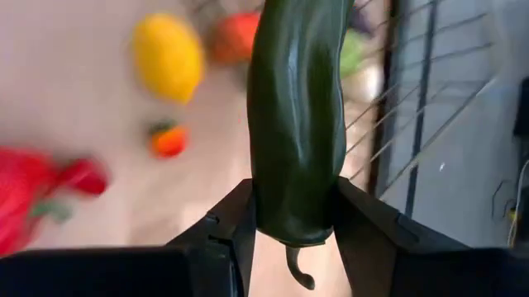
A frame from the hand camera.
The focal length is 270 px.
Input: What 3D move, in the hand's own frame, puts the fingertips on the dark green cucumber at (297, 108)? (in cm)
Output: 0.1 to the right, then 3.7 up, then 0.7 back
